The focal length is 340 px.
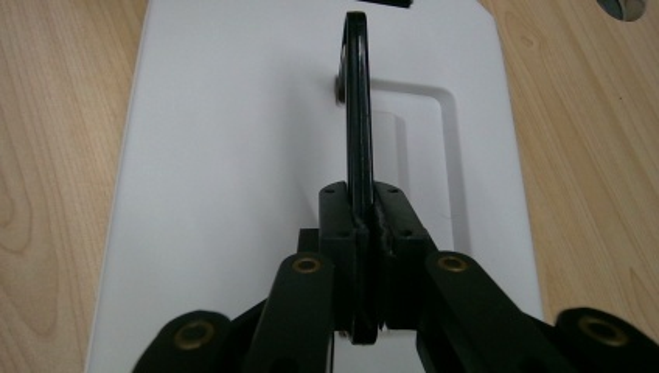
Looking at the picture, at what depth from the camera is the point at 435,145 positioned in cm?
19.3

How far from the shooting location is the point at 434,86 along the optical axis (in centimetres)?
20.0

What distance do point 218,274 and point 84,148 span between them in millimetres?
86

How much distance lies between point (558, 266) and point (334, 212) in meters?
0.17

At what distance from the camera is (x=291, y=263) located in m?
0.07

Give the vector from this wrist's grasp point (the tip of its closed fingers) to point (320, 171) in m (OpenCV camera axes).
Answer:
(-0.013, -0.014, 0.065)

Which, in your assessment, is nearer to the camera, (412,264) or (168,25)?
(412,264)

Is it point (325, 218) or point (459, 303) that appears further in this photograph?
point (325, 218)

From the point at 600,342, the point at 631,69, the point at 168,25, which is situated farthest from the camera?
the point at 631,69

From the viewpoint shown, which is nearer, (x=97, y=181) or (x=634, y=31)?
(x=97, y=181)

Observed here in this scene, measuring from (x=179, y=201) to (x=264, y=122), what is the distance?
5.8 cm

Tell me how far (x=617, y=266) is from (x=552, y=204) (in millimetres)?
56

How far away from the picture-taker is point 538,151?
208mm

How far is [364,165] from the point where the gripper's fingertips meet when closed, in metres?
0.01

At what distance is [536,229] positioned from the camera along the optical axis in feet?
0.65

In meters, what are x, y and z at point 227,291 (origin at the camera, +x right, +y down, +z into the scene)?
(-0.047, 0.049, 0.158)

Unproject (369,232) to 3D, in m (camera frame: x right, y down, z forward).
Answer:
(0.011, 0.013, 0.092)

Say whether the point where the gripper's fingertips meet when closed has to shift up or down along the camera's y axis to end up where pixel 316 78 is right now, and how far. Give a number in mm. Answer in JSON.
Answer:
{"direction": "up", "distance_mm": 66}

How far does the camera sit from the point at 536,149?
0.682 feet

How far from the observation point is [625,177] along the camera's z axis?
21.8cm

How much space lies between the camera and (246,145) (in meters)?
0.17

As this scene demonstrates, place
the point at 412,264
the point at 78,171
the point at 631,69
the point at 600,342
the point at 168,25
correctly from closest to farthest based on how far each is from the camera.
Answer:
the point at 600,342 < the point at 412,264 < the point at 78,171 < the point at 168,25 < the point at 631,69

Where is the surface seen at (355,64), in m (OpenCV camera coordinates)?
(0.009, -0.041, 0.115)

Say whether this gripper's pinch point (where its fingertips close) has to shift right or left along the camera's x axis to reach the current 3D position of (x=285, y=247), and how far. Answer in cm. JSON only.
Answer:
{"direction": "left", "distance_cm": 3.0}

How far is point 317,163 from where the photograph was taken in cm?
17.8

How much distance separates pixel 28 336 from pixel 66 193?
0.06 m
